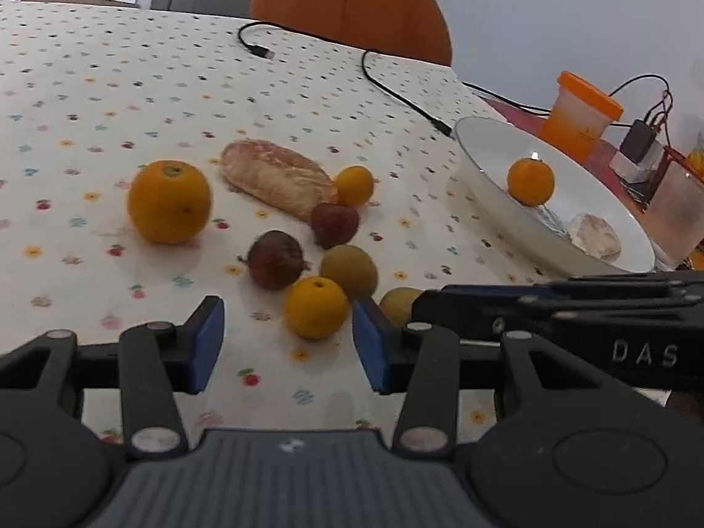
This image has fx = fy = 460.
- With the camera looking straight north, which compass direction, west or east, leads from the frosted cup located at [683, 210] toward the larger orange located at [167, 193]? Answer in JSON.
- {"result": "west"}
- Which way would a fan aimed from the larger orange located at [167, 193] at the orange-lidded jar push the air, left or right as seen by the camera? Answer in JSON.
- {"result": "right"}
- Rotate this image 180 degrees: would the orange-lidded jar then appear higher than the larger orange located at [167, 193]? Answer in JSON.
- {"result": "no"}
